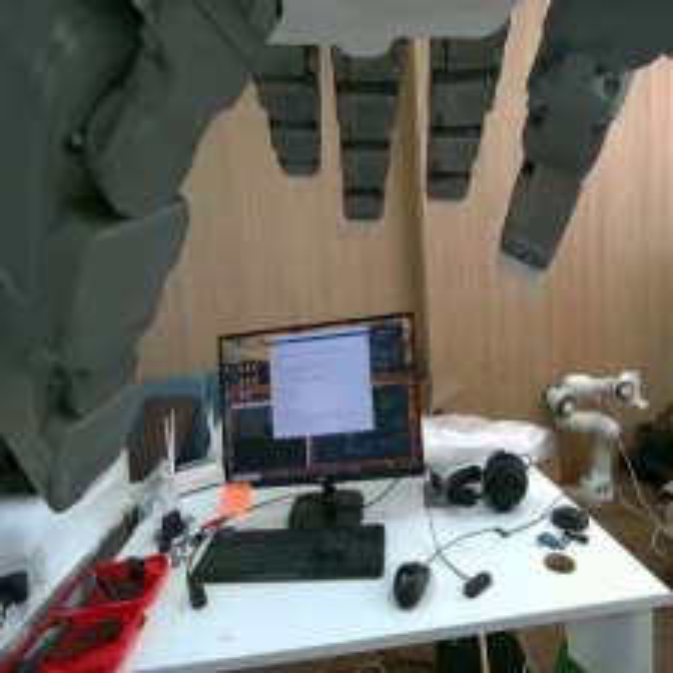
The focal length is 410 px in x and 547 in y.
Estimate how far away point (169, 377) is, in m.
2.687
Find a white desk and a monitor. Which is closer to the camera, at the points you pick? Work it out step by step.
White desk: pixel (449, 599), depth ≈ 78.3 cm
Monitor: pixel (322, 398), depth ≈ 108.0 cm
Compare the depths: 78.3 < 108.0
Closer to the camera: white desk
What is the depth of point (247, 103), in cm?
261.8
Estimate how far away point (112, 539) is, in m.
1.200
